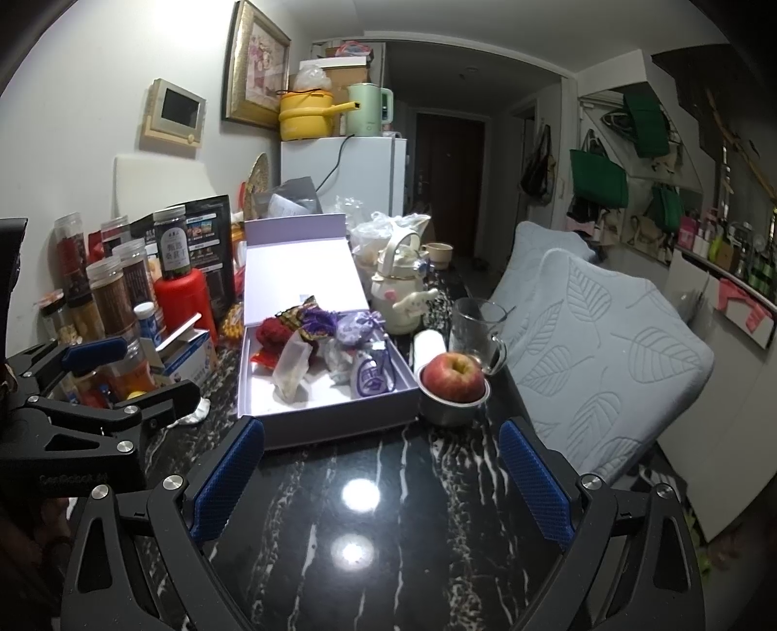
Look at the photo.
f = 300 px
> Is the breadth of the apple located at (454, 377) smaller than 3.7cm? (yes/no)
No.
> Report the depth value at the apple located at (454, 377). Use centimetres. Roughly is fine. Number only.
34
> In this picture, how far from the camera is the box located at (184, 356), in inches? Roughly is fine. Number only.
15
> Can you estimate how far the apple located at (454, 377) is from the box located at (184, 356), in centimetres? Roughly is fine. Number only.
38
